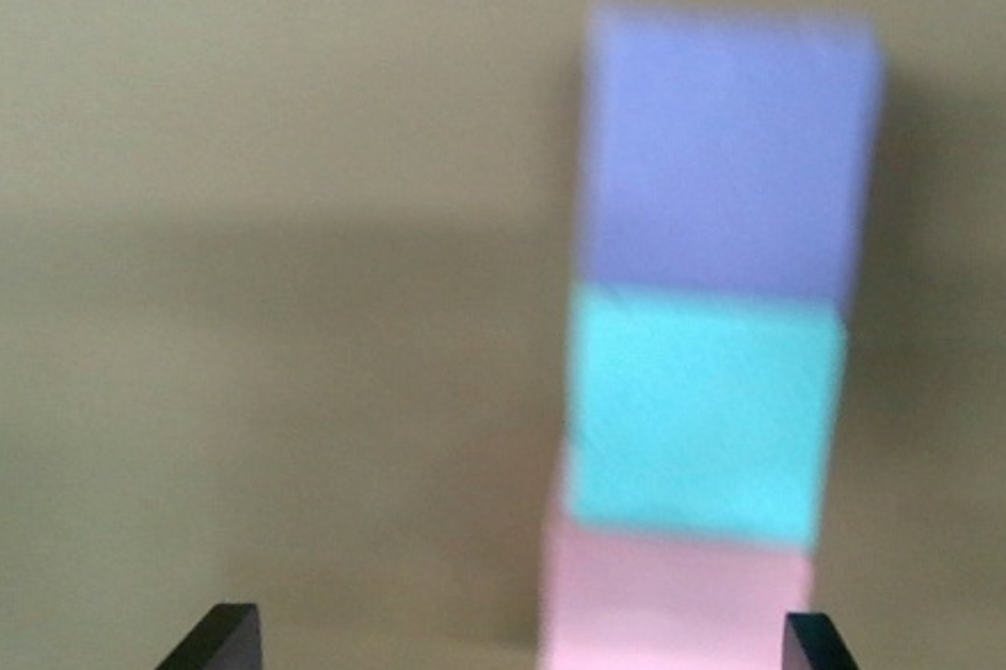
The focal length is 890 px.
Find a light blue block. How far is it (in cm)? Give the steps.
Position in the image: (707, 412)
Edges: (571, 405), (831, 427)
Size in pixels = √((831 − 571)² + (427 − 405)²) = 261 px
Physical size ≈ 6.0 cm
Depth = focal length × physical size / size in pixels = 890 × 6.0 / 261 = 20.5 cm
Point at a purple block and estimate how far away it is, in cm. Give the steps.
Position in the image: (725, 156)
Edges: (585, 147), (868, 165)
Size in pixels = √((868 − 585)² + (165 − 147)²) = 284 px
Physical size ≈ 6.1 cm
Depth = focal length × physical size / size in pixels = 890 × 6.1 / 284 = 19.1 cm
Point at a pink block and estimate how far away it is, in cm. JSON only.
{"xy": [668, 643], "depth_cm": 22.4}
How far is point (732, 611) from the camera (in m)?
0.220
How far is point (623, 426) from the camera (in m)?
0.209
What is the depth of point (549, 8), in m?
0.238
